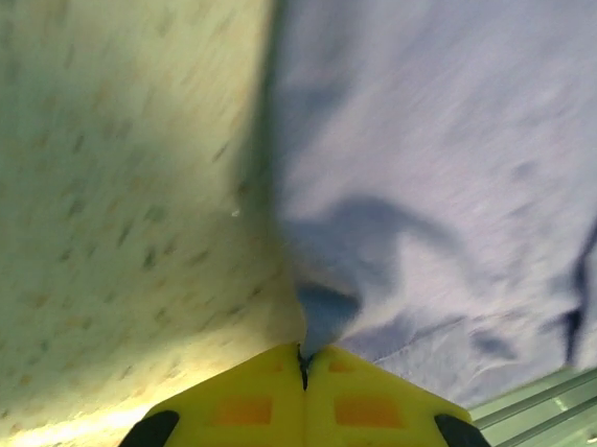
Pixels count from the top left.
- the depth at the spot at pixel (252,166) (centimetres)?
- 9.3cm
- how far is it the spot at pixel (545,32) to the spot at pixel (84,17)
I need it in centimetres.
- 13.0cm
- depth of the spot at pixel (324,397)
I need it in centimetres.
- 6.7cm
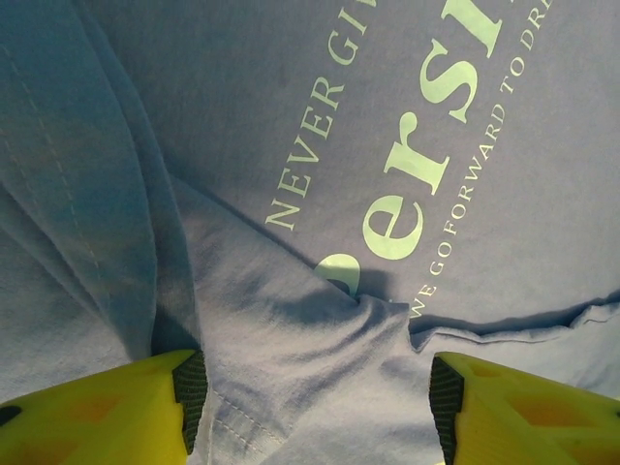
- the depth at the spot at pixel (407,238) (centimetres)?
- 15.7cm
- how far is it the spot at pixel (304,108) to the spot at pixel (294,187)
I need it in centimetres.
- 2.5cm
- depth of the spot at pixel (294,187)
I need it in centimetres.
- 12.3cm
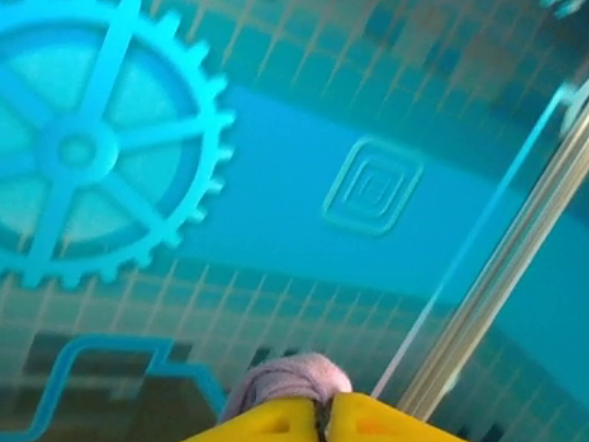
- the depth at the spot at pixel (422,77) (centimetres)?
- 63.5cm
- how far is it the spot at pixel (116,391) to the spot at pixel (452,101)
I need it in centimetres.
- 50.6cm
- depth of the spot at pixel (116,391)
I need it in centimetres.
- 67.2cm
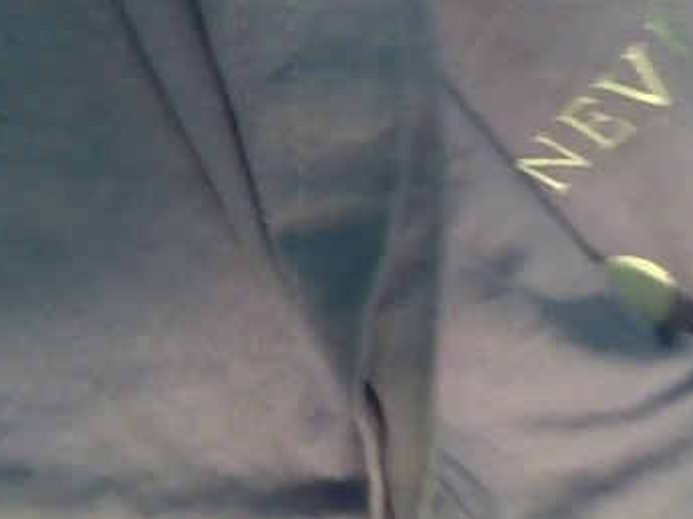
- the depth at the spot at pixel (675,147) (centimetres)?
- 15.4cm
- how far is it the spot at pixel (605,369) to the spot at pixel (355,270)
I need it in centimetres.
- 5.9cm
- depth of the spot at pixel (649,338)
I need it in centimetres.
- 16.3cm
